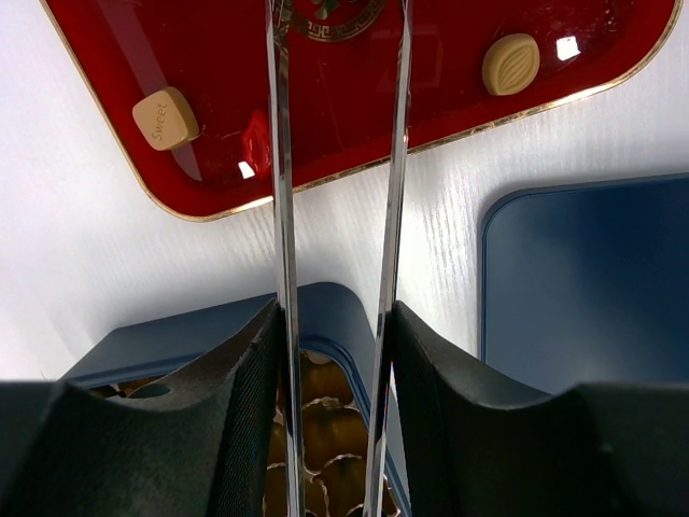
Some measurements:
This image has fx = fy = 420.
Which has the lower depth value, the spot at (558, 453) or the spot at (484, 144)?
The spot at (558, 453) is nearer.
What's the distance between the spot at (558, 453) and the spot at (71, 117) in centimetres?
Approximately 26.2 cm.
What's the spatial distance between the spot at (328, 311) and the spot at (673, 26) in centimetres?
Just about 18.3 cm.
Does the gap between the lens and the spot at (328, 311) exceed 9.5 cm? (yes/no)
Yes.
